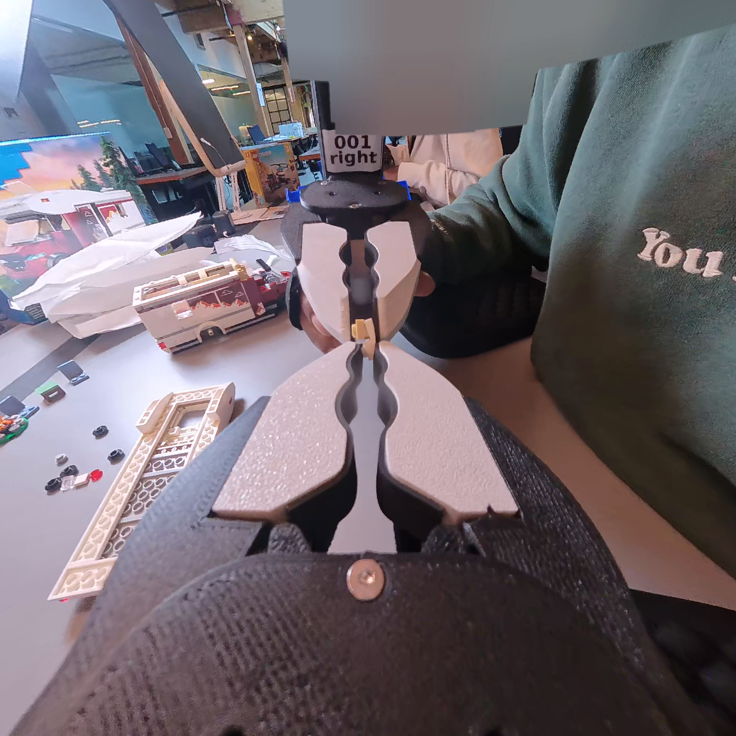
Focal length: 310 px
Query: How far does the green sweatshirt at x=637, y=279 lie from the point of view of this shot?
Result: Roughly 17.3 centimetres
Query: how far apart the green sweatshirt at x=637, y=279 and pixel x=275, y=469
Result: Roughly 21.3 centimetres
Query: Work out how far pixel x=655, y=493 is from the camera's viewpoint.
Result: Roughly 17.3 centimetres
Query: Estimate how far from the lens pixel x=275, y=469 is.
Result: Roughly 7.2 centimetres
Query: How far off is pixel x=600, y=462 from whoever took this picture?
Result: Roughly 20.1 centimetres
Query: What is the depth value of pixel x=309, y=418?
Result: Roughly 8.7 centimetres
